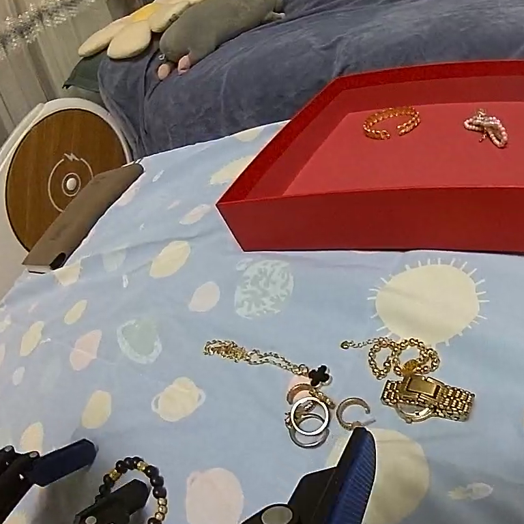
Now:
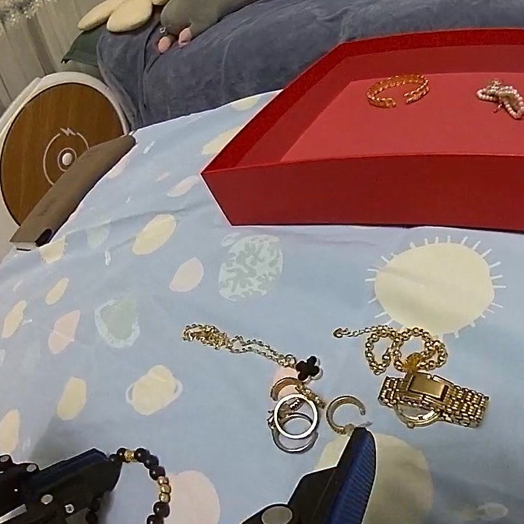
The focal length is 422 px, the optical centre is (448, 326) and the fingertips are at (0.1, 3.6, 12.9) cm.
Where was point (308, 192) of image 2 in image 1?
[314, 222]
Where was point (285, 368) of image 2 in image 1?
[299, 376]
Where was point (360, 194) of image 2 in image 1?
[360, 223]
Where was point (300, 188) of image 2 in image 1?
[306, 218]
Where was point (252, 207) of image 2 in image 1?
[262, 234]
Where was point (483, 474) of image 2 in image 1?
[471, 459]
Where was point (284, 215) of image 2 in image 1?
[292, 242]
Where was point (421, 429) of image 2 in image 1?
[417, 424]
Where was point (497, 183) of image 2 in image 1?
[479, 212]
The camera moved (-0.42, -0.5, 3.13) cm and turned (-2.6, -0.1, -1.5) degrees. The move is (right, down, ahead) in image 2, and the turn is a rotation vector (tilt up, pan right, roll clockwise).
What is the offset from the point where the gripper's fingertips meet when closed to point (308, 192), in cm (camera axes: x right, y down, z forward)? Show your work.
In image 1: (314, 222)
Lens distortion: too large to triangulate
Depth ~ 23.0 cm
Right of the camera ~ -8.3 cm
Down from the camera ~ -7.9 cm
From the fingertips = (right, down, depth) - fingertips = (-8.3, -7.9, 23.0) - (0.1, 3.6, 12.9) = (-8.4, -11.5, 10.1) cm
If I closed now, would that point be between the fingertips? no
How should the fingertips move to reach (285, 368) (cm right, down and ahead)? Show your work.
In image 1: (299, 376)
Lens distortion: small
With the camera's turn undone = (299, 376) rotated by (2.6, 0.1, 1.5) degrees = (299, 353)
Parallax in y = 353 - 368 = -15 px
Pixels from centre = 353 - 326 = 27 px
Depth = (focal length * move down - pixels from centre * move ahead) / parallax = (422 * (-0.5) - 27 * 3.13) / (-15) = (-211 - 84.51) / (-15) = -295.51 / (-15) = 19.7 cm
Right of the camera ~ -8.1 cm
Down from the camera ~ 2.1 cm
From the fingertips = (right, down, depth) - fingertips = (-8.1, 2.1, 19.7) - (0.1, 3.6, 12.9) = (-8.2, -1.5, 6.8) cm
If I closed now, would that point be between the fingertips? no
